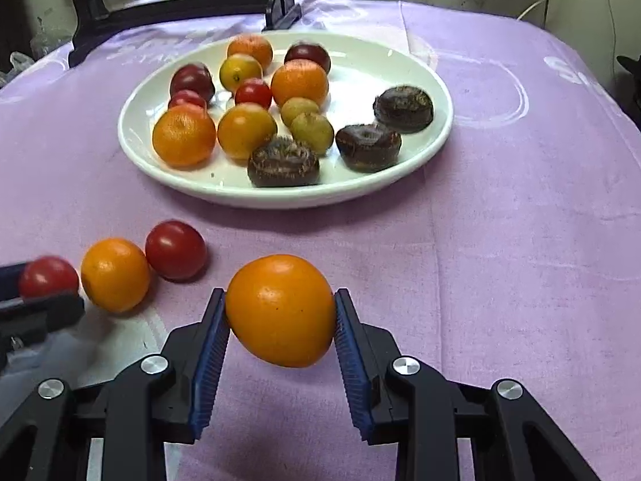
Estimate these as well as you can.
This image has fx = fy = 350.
Operator: distance from camera to the orange at (281, 311) in inches? Reply in plain English.
Robot: The orange at (281, 311) lies at roughly 4.0 inches from the camera.
Operator: How wide is the orange at (281, 311) from the gripper's point of view in inches? Reply in plain English.
Robot: The orange at (281, 311) is roughly 1.4 inches across.
Operator: Width across the tomatoe at (176, 249), please. In inches, please. Reply in plain English.
Robot: The tomatoe at (176, 249) has a width of 1.3 inches.
Operator: From where the camera stands, is the tomatoe at (176, 249) or the white plate at (364, 68) closer? Reply in plain English.
Robot: Of the tomatoe at (176, 249) and the white plate at (364, 68), the camera is closer to the tomatoe.
